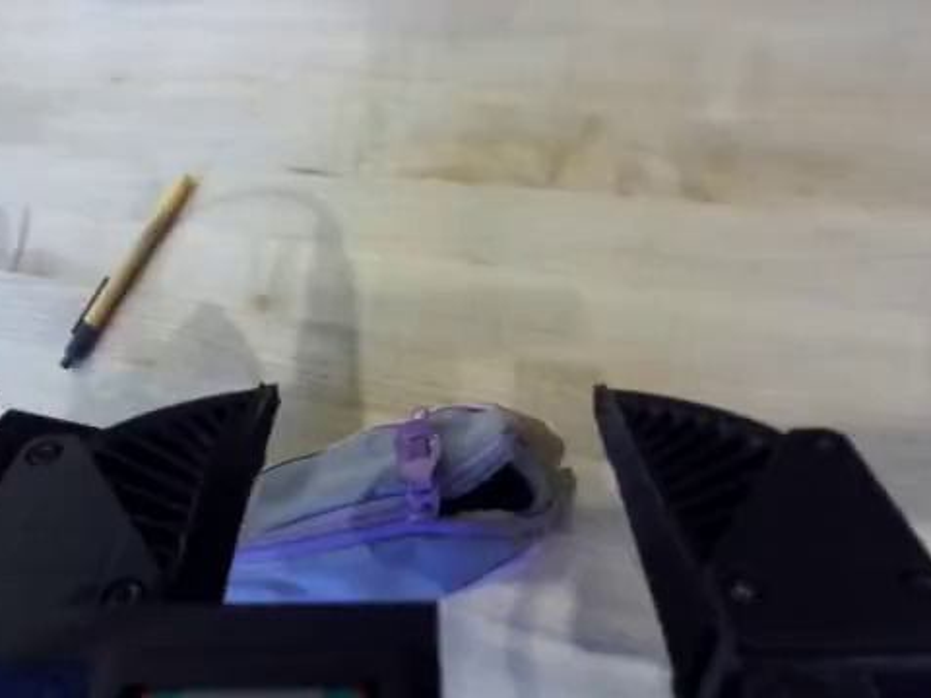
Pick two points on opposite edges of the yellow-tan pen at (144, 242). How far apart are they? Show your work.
Physical size ≈ 14.7 cm
Endpoints: (63, 367), (188, 175)
Size in the image = √((188 − 63)² + (367 − 175)²) = 229 px
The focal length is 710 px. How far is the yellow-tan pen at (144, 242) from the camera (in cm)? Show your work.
Depth = focal length × physical size / size in the image = 710 × 14.7 / 229 = 45.6 cm
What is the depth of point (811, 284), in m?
0.334
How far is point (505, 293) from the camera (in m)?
0.380
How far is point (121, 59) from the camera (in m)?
0.495
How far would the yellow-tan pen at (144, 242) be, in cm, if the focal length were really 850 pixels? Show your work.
Depth = focal length × physical size / size in the image = 850 × 14.7 / 229 = 54.6 cm
